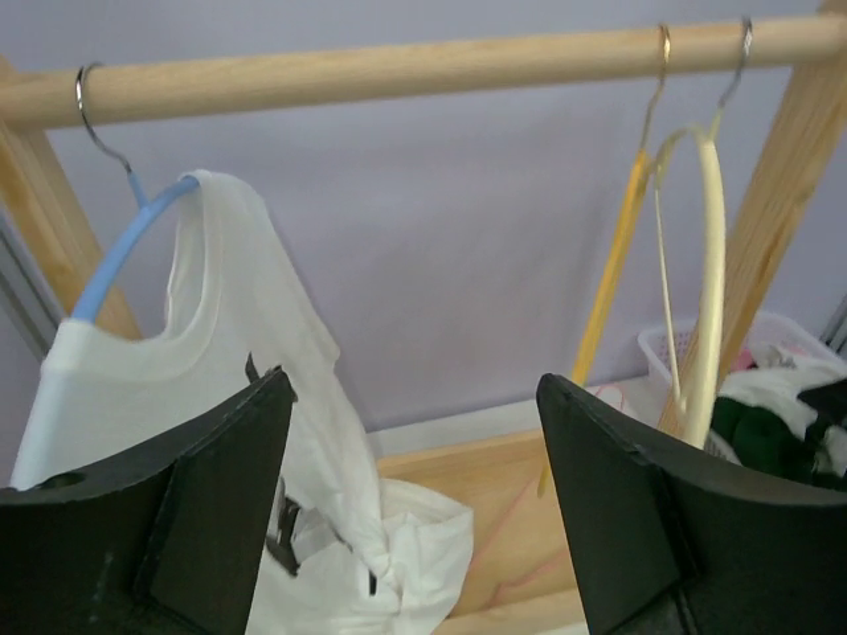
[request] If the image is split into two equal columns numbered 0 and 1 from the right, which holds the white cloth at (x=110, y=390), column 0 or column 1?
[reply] column 1
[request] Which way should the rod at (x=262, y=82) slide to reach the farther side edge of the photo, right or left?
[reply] right
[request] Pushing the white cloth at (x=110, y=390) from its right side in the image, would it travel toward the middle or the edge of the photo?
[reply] the edge
